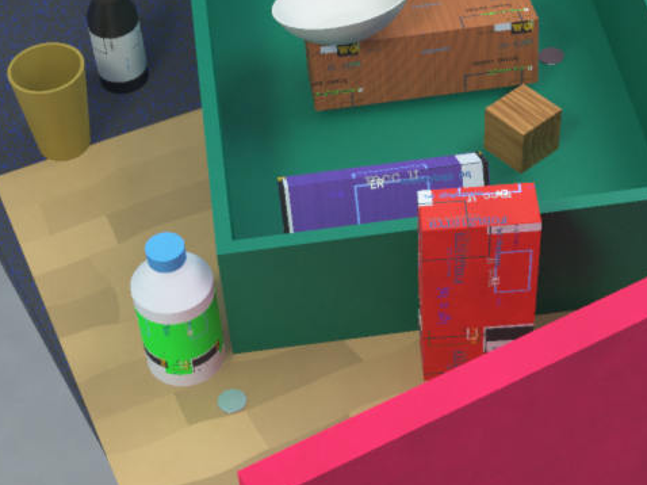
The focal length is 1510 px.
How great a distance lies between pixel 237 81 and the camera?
1450mm

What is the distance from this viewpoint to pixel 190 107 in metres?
1.434

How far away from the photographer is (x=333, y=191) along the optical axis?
121.9 centimetres

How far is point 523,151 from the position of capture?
1.323 metres

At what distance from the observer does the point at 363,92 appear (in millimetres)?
1391

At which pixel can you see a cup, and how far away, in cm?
(53, 109), 133.7 cm

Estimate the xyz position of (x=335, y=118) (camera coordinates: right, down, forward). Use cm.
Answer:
(1.1, -11.5, 140.7)

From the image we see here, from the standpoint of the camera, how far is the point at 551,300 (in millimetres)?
1224

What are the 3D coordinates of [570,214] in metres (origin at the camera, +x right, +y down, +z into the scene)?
(0.187, -0.021, 1.153)

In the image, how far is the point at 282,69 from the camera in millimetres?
1459

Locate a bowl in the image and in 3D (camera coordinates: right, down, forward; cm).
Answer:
(343, 4), at (1.8, -21.9, 139.9)

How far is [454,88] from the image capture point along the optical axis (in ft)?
4.591

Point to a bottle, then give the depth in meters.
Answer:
[115,35], 1.402 meters
